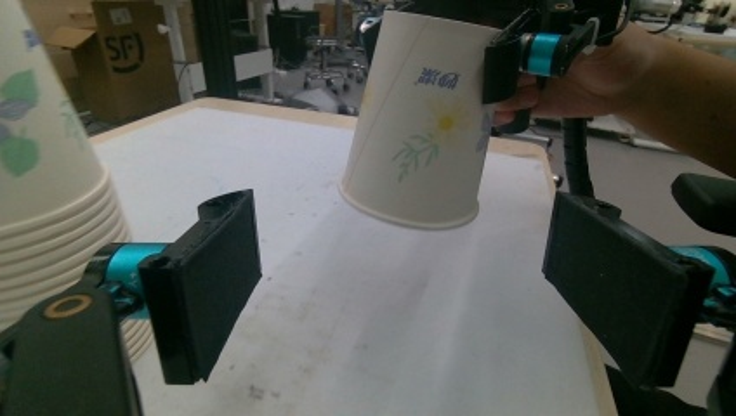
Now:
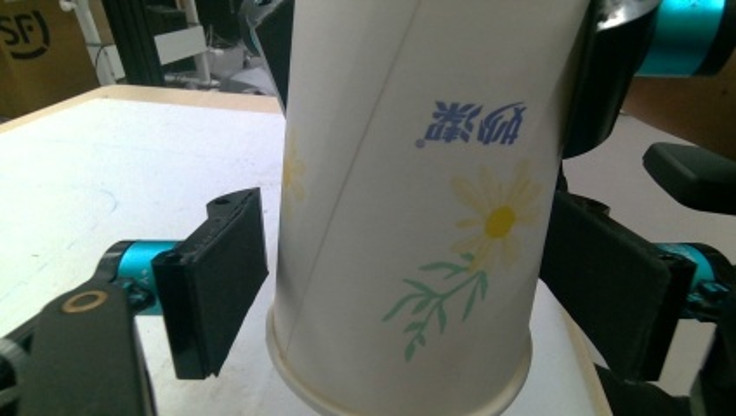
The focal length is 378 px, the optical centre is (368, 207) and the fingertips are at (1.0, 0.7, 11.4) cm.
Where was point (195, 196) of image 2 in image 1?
[280, 187]
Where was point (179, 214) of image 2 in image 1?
[269, 198]
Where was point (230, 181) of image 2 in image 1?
[307, 178]
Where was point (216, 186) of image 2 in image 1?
[296, 181]
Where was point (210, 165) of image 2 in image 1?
[291, 165]
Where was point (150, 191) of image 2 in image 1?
[246, 181]
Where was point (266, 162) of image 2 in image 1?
[335, 165]
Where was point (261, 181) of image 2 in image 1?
[331, 180]
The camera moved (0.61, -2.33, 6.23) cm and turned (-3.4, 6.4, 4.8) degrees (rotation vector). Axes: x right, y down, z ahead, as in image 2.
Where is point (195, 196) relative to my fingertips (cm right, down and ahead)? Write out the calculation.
Match in image 1: (280, 187)
Lens distortion: small
Corrected for the turn = (280, 187) rotated by (3.4, -6.4, -4.8) degrees = (231, 173)
Parallax in x = 231 - 195 = 36 px
Pixels from centre = 231 - 368 = -137 px
Depth = (focal length * move right - pixels from centre * move ahead) / parallax = (378 * 0.61 - (-137) * 6.23) / 36 = (230.58 - (-853.51)) / 36 = 1084.09 / 36 = 30.1 cm
Right of the camera = (x - centre x) * depth / focal length = (195 - 368) * 30.1 / 378 = -13.8 cm
Down from the camera = (y - centre y) * depth / focal length = (196 - 207) * 30.1 / 378 = -0.9 cm
Offset = (right, down, depth) - fingertips = (-13.8, -0.9, 30.1) - (1.0, 0.7, 11.4) = (-14.8, -1.6, 18.7) cm
Is that point where the fingertips would close? no
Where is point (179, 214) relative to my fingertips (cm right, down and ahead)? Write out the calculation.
Match in image 1: (269, 198)
Lens distortion: small
Corrected for the turn = (269, 198) rotated by (3.4, -6.4, -4.8) degrees = (221, 185)
Parallax in x = 221 - 179 = 42 px
Pixels from centre = 221 - 368 = -147 px
Depth = (focal length * move right - pixels from centre * move ahead) / parallax = (378 * 0.61 - (-147) * 6.23) / 42 = (230.58 - (-915.81)) / 42 = 1146.39 / 42 = 27.3 cm
Right of the camera = (x - centre x) * depth / focal length = (179 - 368) * 27.3 / 378 = -13.7 cm
Down from the camera = (y - centre y) * depth / focal length = (214 - 207) * 27.3 / 378 = 0.5 cm
Offset = (right, down, depth) - fingertips = (-13.7, 0.5, 27.3) - (1.0, 0.7, 11.4) = (-14.7, -0.2, 15.9) cm
Is that point where the fingertips would close? no
